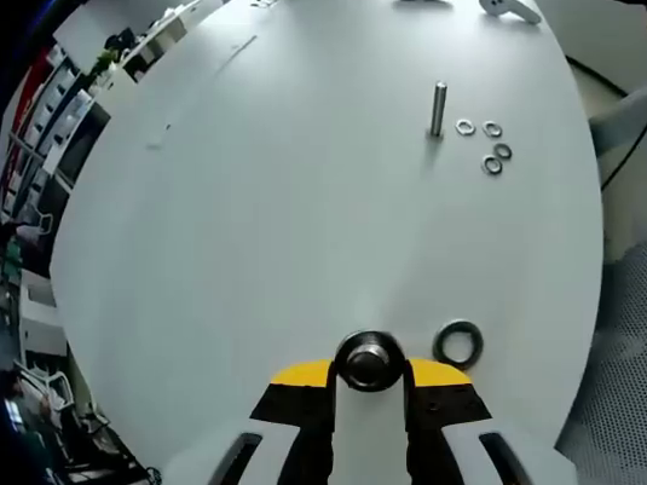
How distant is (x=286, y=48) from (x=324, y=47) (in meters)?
0.073

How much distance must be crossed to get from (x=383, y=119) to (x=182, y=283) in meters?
0.253

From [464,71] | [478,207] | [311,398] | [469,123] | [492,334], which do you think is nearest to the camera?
[311,398]

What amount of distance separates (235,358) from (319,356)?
0.247ft

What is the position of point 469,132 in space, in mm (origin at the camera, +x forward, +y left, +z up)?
(191, -129, 103)

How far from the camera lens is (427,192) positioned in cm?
18.5

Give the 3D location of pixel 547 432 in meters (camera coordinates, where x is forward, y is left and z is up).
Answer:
(0.097, -0.165, -0.151)

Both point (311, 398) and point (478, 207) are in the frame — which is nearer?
point (311, 398)

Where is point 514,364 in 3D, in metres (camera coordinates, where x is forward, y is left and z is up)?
(0.128, -0.131, -0.088)

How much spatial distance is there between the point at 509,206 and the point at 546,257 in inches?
2.02

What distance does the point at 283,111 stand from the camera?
0.260 m

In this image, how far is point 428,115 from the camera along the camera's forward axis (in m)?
0.208

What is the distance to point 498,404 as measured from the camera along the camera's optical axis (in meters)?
0.122

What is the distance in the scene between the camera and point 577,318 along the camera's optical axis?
11.8 centimetres

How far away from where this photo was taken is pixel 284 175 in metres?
0.228

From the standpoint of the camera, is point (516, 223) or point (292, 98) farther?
point (292, 98)

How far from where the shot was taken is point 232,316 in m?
0.201

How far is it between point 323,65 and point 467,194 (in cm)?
24.5

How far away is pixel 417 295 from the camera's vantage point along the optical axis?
0.165 metres

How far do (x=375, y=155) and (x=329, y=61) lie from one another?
0.183 m

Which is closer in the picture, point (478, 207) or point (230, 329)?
point (478, 207)

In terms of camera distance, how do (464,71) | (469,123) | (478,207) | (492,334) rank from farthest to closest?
1. (464,71)
2. (469,123)
3. (478,207)
4. (492,334)

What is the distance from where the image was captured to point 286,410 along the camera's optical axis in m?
0.067
